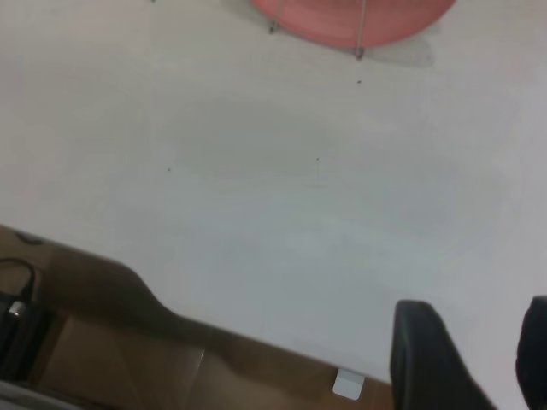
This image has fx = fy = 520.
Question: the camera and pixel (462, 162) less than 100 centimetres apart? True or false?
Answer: true

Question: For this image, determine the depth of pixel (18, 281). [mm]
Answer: around 1286 millimetres

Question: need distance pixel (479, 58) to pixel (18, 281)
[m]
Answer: around 1.182 metres

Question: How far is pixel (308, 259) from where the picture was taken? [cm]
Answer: around 41.7 centimetres

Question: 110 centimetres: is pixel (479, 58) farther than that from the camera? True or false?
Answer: false

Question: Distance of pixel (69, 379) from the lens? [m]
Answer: around 1.223 metres

